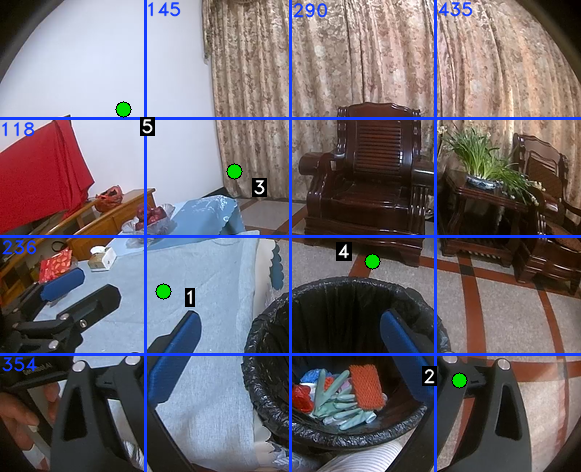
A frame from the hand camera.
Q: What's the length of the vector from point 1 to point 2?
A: Estimated: 0.62 m.
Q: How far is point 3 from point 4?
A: They're about 2.01 m apart.
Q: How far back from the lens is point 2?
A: The depth is 0.05 m.
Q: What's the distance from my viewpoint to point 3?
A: Around 2.58 m.
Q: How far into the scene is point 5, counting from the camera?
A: Its depth is about 1.27 m.
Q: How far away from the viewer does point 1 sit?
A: Roughly 0.52 m from the viewpoint.
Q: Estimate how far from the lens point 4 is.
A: 1.34 m, roughly.
